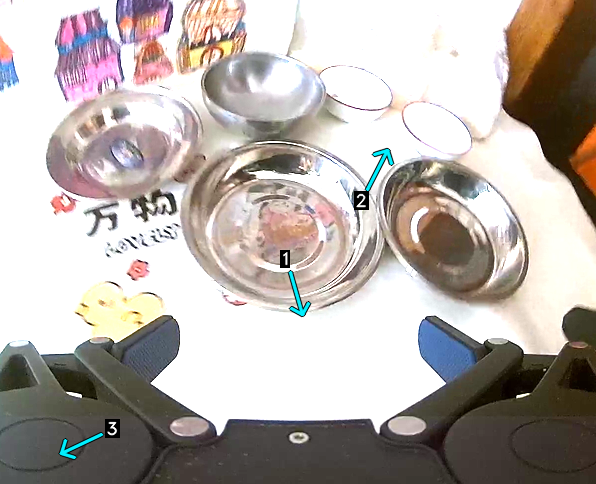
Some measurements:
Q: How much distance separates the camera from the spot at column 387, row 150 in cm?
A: 39.4 cm
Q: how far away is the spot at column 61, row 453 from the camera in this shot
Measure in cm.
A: 4.5 cm
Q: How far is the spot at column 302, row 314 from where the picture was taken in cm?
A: 27.6 cm
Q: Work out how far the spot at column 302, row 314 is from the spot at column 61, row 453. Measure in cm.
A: 23.6 cm
